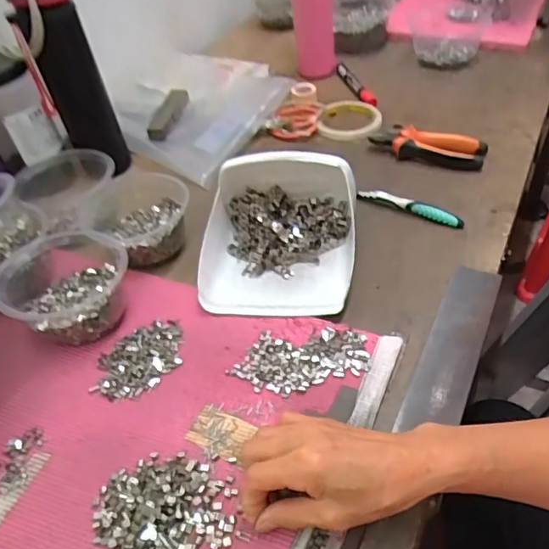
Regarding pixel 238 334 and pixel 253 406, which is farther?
pixel 238 334

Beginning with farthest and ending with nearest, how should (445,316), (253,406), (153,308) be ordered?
(153,308) > (445,316) > (253,406)

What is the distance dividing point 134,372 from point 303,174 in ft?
0.894

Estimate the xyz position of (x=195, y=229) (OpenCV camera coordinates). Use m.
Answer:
(-0.092, -0.051, 0.652)

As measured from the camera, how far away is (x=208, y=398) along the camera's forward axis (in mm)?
449

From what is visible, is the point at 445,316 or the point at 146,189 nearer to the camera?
the point at 445,316

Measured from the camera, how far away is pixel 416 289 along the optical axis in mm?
521

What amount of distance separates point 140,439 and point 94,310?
129 millimetres

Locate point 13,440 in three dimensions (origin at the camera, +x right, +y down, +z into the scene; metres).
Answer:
(-0.210, 0.135, 0.434)

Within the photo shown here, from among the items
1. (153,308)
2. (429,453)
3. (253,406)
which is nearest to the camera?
(429,453)

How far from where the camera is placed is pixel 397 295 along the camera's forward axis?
1.695ft

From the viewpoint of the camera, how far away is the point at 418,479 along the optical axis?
12.29 inches

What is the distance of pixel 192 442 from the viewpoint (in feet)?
1.374

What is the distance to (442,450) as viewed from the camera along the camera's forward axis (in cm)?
32.0

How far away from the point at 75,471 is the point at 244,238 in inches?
11.30

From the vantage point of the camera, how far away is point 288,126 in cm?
77.8

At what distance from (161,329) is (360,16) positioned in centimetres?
80.0

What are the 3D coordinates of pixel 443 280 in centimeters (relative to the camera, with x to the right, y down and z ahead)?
(17.1, 0.6, 52.2)

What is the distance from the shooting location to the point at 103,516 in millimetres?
376

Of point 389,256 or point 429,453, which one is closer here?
point 429,453

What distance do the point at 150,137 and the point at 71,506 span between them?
523 mm

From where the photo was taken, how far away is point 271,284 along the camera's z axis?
54.2cm

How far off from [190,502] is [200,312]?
195 millimetres
